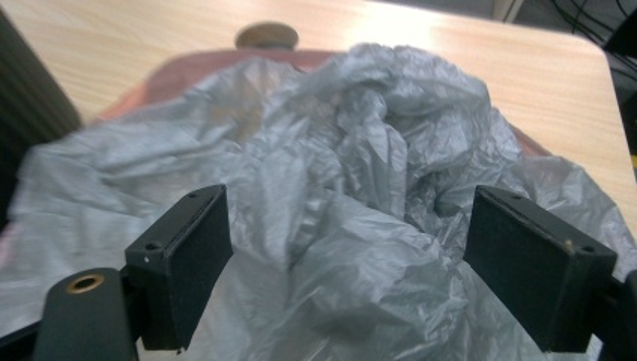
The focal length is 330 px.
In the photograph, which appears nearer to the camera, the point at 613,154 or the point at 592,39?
the point at 613,154

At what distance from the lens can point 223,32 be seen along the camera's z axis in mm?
263

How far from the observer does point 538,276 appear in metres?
0.069

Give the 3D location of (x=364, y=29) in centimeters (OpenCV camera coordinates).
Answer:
(3.7, -12.3, 26.4)

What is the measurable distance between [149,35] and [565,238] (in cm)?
30.0

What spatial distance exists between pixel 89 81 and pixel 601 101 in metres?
0.352

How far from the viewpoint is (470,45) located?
0.823 ft

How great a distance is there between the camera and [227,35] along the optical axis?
0.260 m

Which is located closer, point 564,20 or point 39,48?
point 39,48

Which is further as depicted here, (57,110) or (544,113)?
(544,113)

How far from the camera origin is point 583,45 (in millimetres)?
250

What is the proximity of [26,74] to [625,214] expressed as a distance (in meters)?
0.306

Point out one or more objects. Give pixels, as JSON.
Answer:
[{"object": "bag", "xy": [353, 164]}]

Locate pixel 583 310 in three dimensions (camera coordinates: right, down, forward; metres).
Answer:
(0.052, 0.026, 0.064)

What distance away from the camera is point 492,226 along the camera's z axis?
0.275 ft

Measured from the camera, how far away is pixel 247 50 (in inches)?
8.90

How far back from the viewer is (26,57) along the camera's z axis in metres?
0.157
